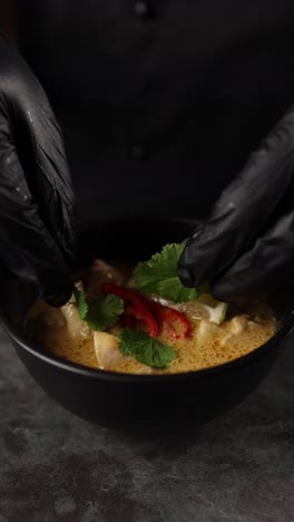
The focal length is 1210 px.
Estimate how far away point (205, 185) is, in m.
0.812
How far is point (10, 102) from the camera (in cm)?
63.5
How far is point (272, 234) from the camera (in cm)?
60.7
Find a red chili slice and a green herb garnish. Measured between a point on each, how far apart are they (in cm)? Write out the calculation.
Red chili slice: pixel (133, 308), depth ≈ 66.6 cm
Green herb garnish: pixel (164, 276), depth ≈ 66.2 cm
Offset in the image plane ≈ 2.5 cm
Depth offset = 66.6 − 66.2 = 0.4 cm
Distance = √(offset in the image plane² + depth offset²) = √(2.5² + 0.4²) = 2.5 cm
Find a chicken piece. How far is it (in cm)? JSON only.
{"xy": [103, 276], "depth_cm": 69.7}
